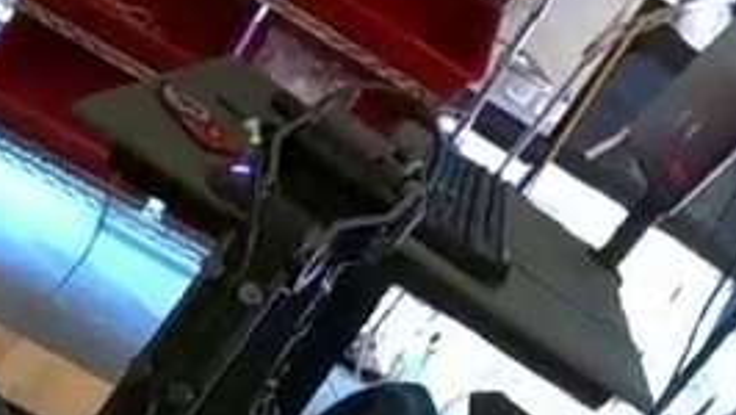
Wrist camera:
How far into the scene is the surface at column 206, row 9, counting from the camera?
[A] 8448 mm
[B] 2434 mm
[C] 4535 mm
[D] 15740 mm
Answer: B
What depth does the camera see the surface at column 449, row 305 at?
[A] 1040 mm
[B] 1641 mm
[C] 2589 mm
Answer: A
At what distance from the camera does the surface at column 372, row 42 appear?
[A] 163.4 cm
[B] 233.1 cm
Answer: B
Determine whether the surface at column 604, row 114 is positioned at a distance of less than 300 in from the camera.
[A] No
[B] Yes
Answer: B
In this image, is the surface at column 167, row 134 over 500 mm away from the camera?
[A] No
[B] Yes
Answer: B
